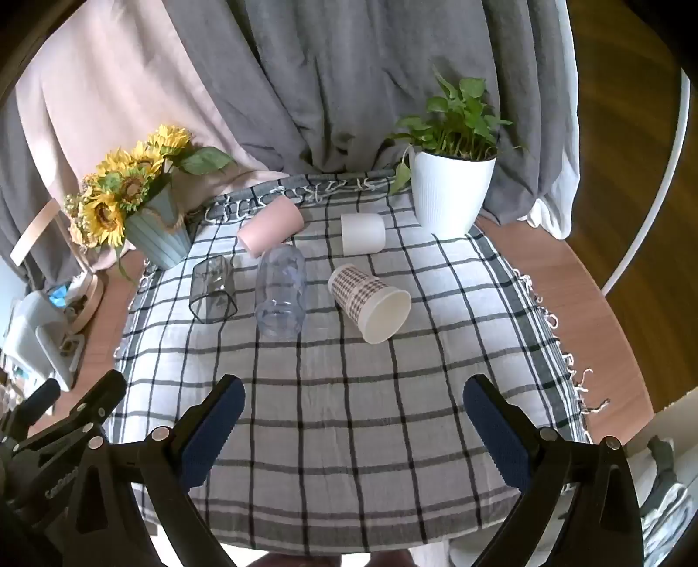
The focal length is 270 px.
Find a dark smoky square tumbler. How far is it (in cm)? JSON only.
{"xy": [213, 290], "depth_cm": 33.7}
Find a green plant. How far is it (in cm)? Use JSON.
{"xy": [452, 192], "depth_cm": 35.8}
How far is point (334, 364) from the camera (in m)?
0.32
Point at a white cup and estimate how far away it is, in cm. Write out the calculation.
Position in the image: (363, 233)
Endpoints: (341, 235), (385, 232)
Size in the image = √((385 - 341)² + (235 - 232)²) = 44 px
Actual size ≈ 6.6 cm
Distance from the camera = focal length × actual size / size in the image = 270 × 6.6 / 44 = 40.5 cm
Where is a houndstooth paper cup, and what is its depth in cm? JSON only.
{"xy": [369, 301], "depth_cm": 29.0}
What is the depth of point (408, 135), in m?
0.32
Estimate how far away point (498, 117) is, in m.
0.32
